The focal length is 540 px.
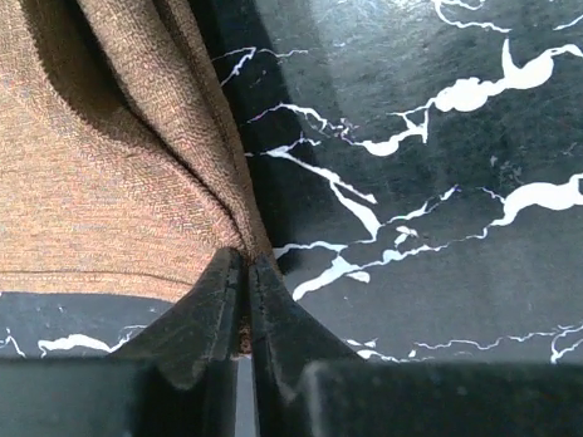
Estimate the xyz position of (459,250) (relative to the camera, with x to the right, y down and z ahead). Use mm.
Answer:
(49, 9, 163)

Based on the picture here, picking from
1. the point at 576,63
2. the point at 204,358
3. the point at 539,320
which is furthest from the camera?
the point at 539,320

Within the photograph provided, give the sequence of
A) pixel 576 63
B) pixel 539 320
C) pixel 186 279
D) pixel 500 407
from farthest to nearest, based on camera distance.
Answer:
pixel 186 279 > pixel 539 320 > pixel 576 63 > pixel 500 407

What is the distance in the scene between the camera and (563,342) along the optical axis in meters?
0.164

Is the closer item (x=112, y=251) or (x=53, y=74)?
(x=53, y=74)

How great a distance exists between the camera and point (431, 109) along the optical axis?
0.149 meters

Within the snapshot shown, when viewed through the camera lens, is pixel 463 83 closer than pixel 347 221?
Yes

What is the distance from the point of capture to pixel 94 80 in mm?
151

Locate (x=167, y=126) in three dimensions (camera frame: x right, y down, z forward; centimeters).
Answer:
(-3.4, -2.5, 14.6)

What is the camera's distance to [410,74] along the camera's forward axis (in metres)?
0.147

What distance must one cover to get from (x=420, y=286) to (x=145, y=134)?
96mm

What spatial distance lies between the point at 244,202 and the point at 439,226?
5.8 cm

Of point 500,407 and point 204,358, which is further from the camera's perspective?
point 204,358

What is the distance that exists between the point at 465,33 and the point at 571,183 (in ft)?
0.156

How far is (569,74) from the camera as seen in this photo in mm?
133

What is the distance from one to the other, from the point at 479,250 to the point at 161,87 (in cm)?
10.1

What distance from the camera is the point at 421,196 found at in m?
0.160

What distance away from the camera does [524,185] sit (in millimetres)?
149

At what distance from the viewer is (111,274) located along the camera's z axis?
0.701ft

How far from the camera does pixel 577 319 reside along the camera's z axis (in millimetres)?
159

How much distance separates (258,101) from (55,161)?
86mm

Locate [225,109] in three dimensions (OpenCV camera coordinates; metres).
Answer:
(-0.019, -0.031, 0.155)

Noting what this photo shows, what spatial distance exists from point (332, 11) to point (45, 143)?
0.117 metres
